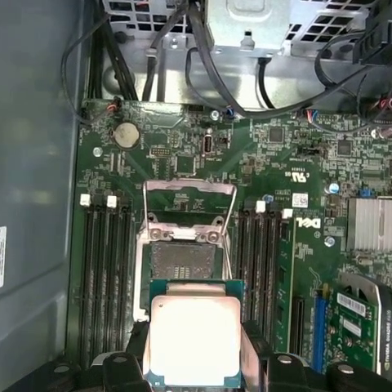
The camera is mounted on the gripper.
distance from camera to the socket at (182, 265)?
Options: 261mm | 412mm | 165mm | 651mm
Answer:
261mm
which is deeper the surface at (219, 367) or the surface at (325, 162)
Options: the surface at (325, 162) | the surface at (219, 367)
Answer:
the surface at (325, 162)
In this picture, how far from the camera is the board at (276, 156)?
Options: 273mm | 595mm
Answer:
273mm
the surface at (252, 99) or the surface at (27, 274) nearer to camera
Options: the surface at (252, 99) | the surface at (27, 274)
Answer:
the surface at (27, 274)
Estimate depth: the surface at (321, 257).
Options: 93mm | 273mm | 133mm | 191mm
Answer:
273mm
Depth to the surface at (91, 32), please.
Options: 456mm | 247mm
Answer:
247mm
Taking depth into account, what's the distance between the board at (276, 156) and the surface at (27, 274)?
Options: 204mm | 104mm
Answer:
204mm
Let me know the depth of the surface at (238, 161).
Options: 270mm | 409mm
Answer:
270mm
